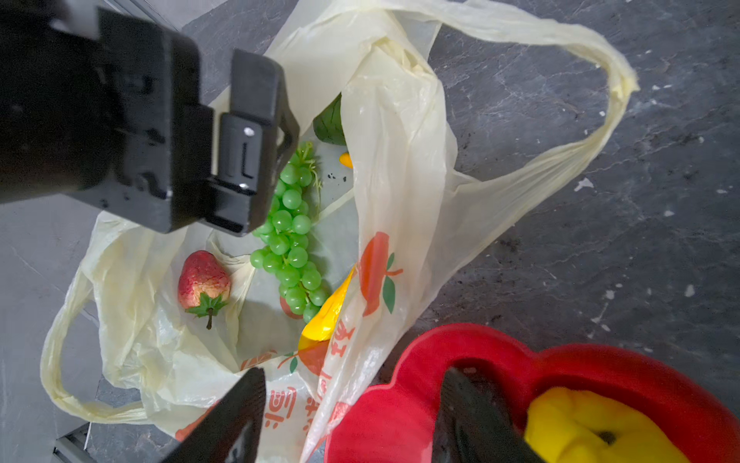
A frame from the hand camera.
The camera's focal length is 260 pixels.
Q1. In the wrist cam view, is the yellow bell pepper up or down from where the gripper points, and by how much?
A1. down 1.9 inches

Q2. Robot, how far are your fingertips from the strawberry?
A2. 9.9 inches

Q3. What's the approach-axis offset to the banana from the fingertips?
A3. 4.4 inches

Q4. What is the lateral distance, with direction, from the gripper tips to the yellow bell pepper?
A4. right 4.7 inches

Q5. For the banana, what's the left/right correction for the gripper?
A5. left 0.9 inches

